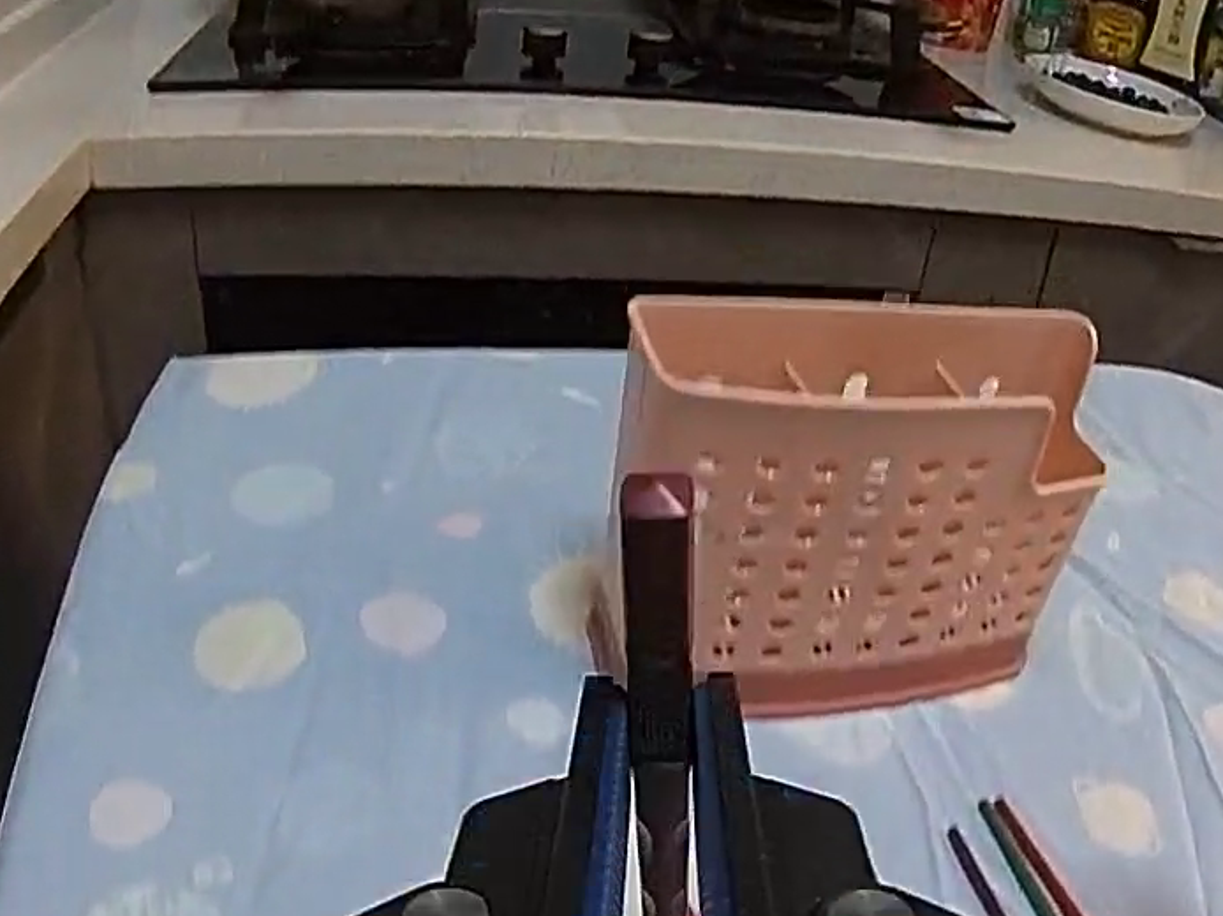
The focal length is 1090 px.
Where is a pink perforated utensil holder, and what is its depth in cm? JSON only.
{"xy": [896, 476], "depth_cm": 35.1}
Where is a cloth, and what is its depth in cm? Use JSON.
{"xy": [337, 571], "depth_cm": 43.9}
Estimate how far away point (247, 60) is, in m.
0.841
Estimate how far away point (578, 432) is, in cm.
53.7
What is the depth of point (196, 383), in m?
0.541
